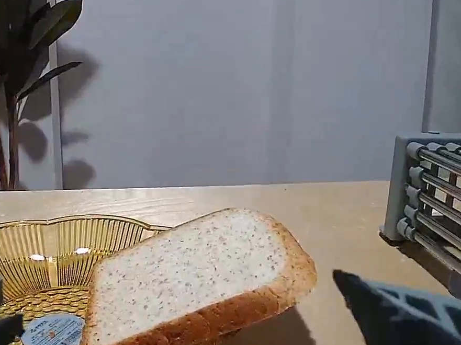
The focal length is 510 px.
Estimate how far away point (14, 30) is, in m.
1.47
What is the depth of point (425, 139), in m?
0.41
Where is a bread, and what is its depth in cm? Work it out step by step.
Position in the image: (233, 267)
Edges: (84, 326), (297, 243)
Span in the image = √((297 - 84)² + (326 - 243)²) = 229 px
Real span ≈ 12.9 cm
Depth = focal length × real span / span in the image = 510 × 12.9 / 229 = 28.7 cm
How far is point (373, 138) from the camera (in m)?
1.75
